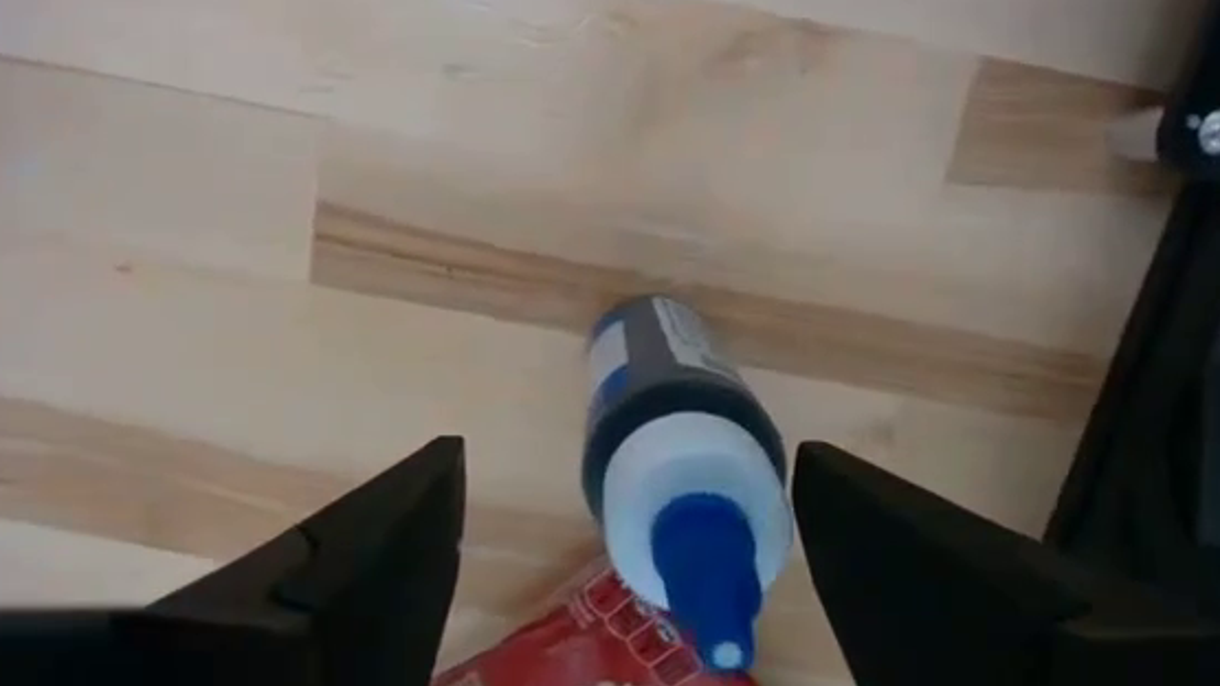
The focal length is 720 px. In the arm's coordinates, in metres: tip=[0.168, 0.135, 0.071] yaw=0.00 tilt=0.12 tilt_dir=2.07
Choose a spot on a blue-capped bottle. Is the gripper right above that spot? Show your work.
Blue-capped bottle: at (684, 445)
Where the gripper would land: (635, 469)
Gap right in the image ≈ 0.007 m
Gap up in the image ≈ 0.005 m
Image right, in the arm's axes = (cos(yaw), sin(yaw)) = (cos(0.00), sin(0.00)) = (1.000, 0.000)
Image up, in the arm's axes = (-sin(yaw), cos(yaw)) = (0.000, 1.000)
Move = gap right × image right + gap up × image up = 0.007 × (1.000, 0.000) + 0.005 × (0.000, 1.000) = (0.007, 0.005) m
New position = tip + move = (0.168, 0.135) + (0.007, 0.005) = (0.175, 0.140) m
Length of the move = √(0.007² + 0.005²) = 0.009 m
Lined up (within 0.02 m)? 0.009 < 0.02, so yes
